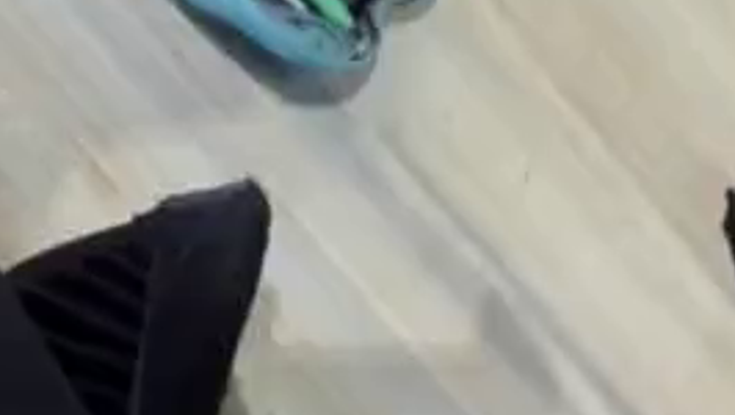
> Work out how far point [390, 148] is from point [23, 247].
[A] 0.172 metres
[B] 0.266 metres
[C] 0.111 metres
A
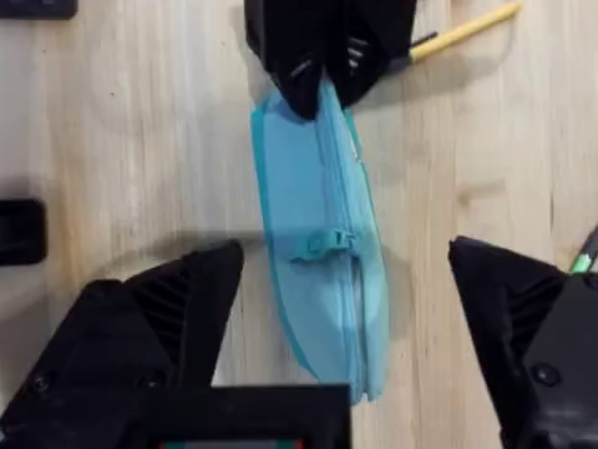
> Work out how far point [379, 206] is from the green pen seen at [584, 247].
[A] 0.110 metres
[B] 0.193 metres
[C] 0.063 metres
B
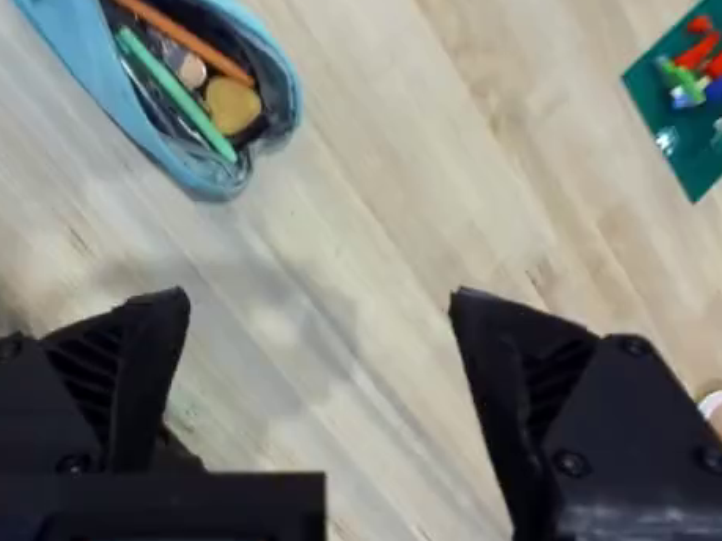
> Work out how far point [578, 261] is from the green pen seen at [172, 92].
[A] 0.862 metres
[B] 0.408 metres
B
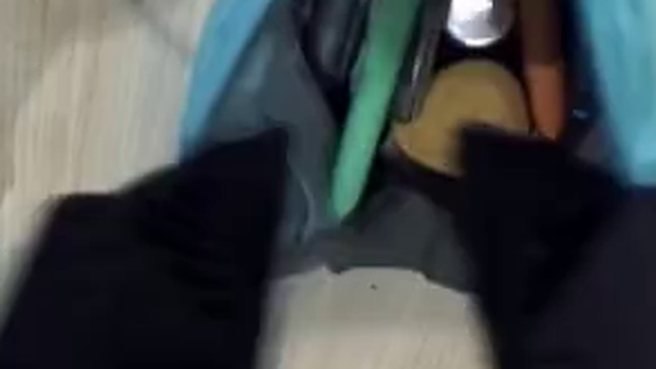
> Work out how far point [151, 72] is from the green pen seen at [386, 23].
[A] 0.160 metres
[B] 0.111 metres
B
